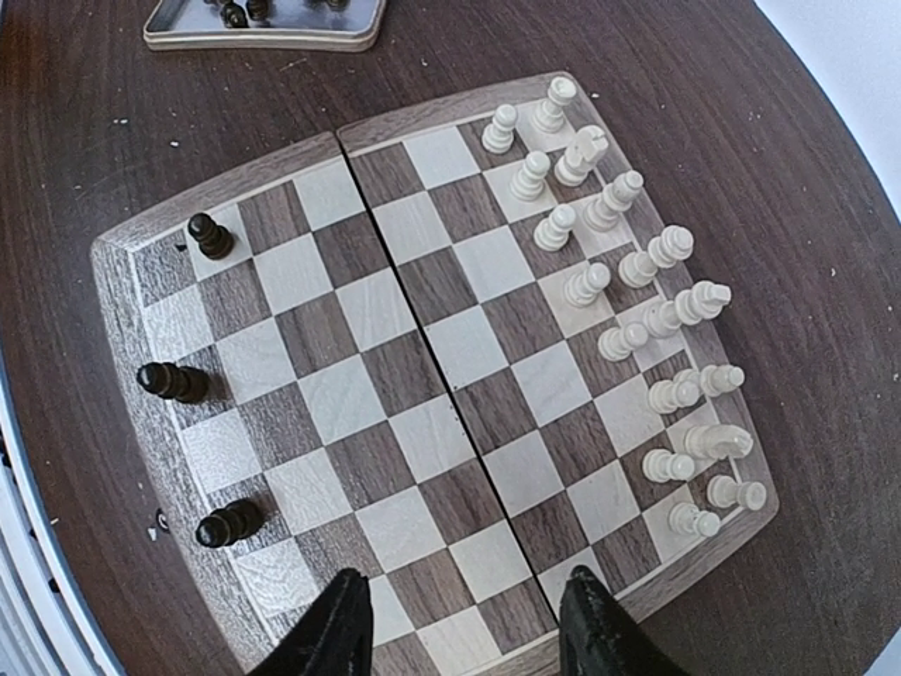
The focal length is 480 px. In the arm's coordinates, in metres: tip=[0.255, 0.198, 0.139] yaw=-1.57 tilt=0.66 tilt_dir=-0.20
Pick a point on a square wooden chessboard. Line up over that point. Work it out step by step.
Square wooden chessboard: pixel (430, 430)
Spot straight below the gripper: (427, 519)
Gap right in the image ~ 0.001 m
Gap up in the image ~ 0.039 m
Image right, in the arm's axes = (cos(yaw), sin(yaw)) = (cos(-1.57), sin(-1.57)) = (0.001, -1.000)
Image up, in the arm's axes = (-sin(yaw), cos(yaw)) = (1.000, 0.001)
Move = gap right * image right + gap up * image up = 0.001 * (0.001, -1.000) + 0.039 * (1.000, 0.001) = (0.039, -0.001) m
New position = tip + move = (0.255, 0.198) + (0.039, -0.001) = (0.294, 0.197) m
Distance to move = sqrt(0.039**2 + (-0.001)**2) = 0.039 m
Lined up before moving (within 0.02 m)? 0.039 >= 0.02, so no
